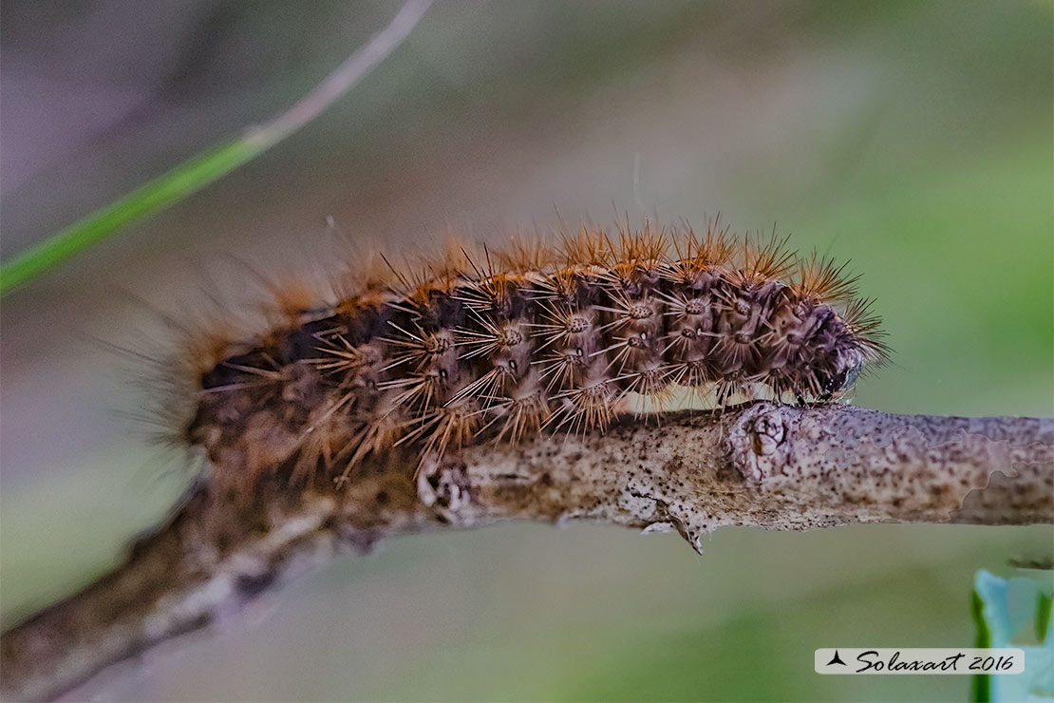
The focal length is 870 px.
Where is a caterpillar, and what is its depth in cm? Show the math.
Location: (524, 349)
Opposite edges: (197, 396), (866, 301)
Apparent span = √((866 − 197)² + (396 − 301)²) = 676 px
Physical span ≈ 3.1 cm
Depth = focal length × physical span / apparent span = 870 × 3.1 / 676 = 4.0 cm
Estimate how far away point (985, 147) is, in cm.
5.2
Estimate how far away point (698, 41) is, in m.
0.057
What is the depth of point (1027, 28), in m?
0.050
